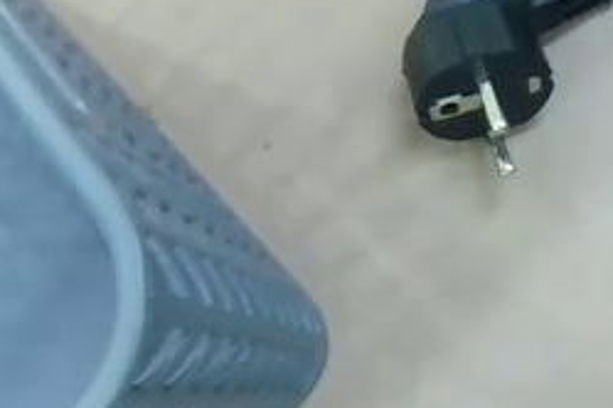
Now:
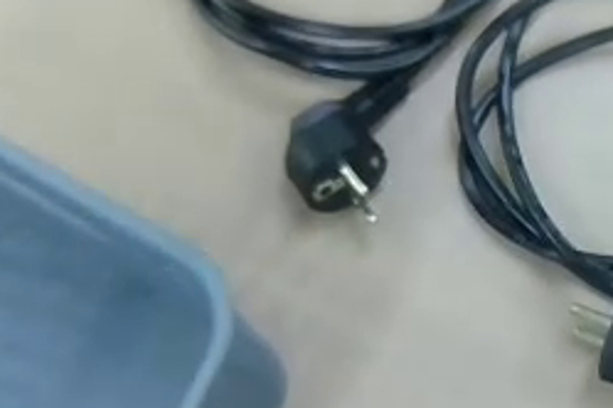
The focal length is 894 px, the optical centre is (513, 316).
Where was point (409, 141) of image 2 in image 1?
[598, 65]
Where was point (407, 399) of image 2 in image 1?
out of view
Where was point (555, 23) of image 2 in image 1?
out of view
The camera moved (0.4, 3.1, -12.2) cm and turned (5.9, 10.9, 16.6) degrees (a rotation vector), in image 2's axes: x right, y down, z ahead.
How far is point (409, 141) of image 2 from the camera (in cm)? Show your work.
Same point in image 1: (598, 65)
Lens distortion: too large to triangulate
Estimated depth ≈ 37.3 cm
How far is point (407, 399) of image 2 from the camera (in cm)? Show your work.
Same point in image 1: out of view, so can't triangulate
Estimated depth ≈ 35.4 cm
